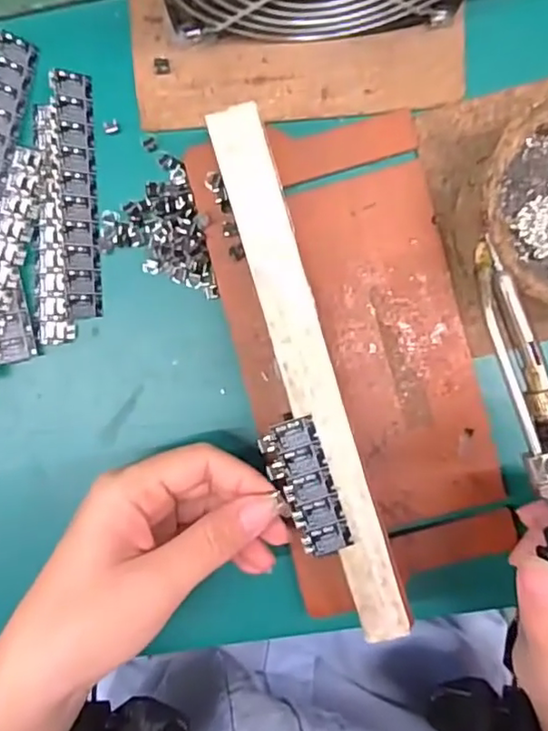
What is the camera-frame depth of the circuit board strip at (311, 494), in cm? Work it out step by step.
Edge pixels: (282, 421), (328, 555)
Real size across the view ≈ 5.6 cm
Size in pixels = √((328 − 282)² + (555 − 421)²) = 142 px
Focal length ≈ 600 px
Depth = focal length × real size ÷ size in pixels = 600 × 5.6 ÷ 142 = 23.7 cm
